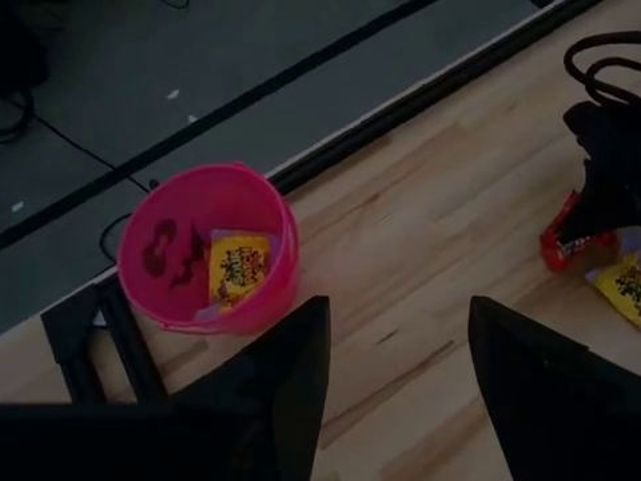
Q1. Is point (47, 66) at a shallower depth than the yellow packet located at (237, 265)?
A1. No

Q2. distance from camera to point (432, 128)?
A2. Around 0.51 metres

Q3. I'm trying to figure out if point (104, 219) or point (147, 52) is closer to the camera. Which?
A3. Point (104, 219)

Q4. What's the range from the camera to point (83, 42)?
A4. Around 2.07 metres

